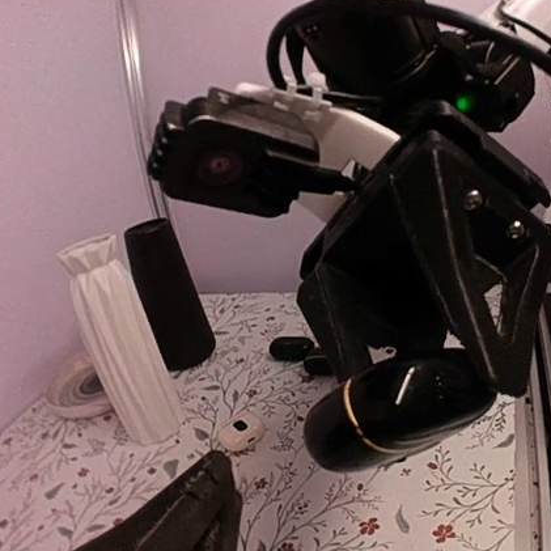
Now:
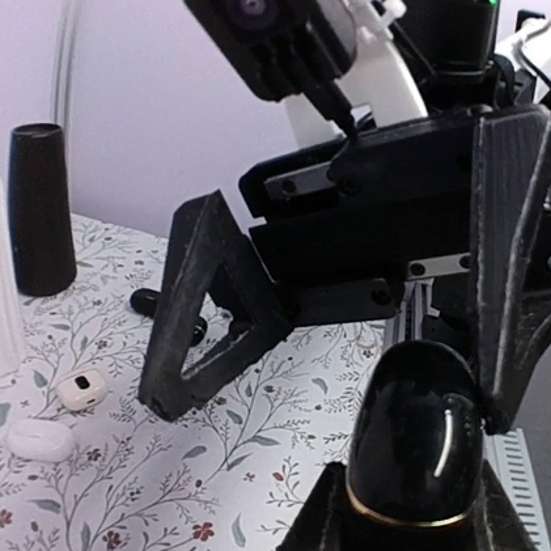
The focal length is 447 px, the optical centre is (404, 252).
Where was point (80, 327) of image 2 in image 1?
[229, 384]
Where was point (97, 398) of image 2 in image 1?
[256, 436]
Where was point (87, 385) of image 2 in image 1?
[244, 426]
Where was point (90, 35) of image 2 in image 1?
hidden
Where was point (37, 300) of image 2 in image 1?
[185, 371]
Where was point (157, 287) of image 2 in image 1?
[292, 335]
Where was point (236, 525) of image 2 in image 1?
[399, 515]
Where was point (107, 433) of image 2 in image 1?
[271, 463]
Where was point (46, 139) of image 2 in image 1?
[157, 232]
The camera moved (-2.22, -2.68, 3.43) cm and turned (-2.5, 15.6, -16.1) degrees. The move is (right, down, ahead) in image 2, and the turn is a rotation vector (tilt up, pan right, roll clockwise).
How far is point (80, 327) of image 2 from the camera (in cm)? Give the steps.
In image 1: (229, 384)
Lens distortion: too large to triangulate
Depth by eye ≈ 43.1 cm
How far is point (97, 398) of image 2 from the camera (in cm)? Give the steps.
In image 1: (256, 436)
Lens distortion: too large to triangulate
Depth by eye ≈ 34.1 cm
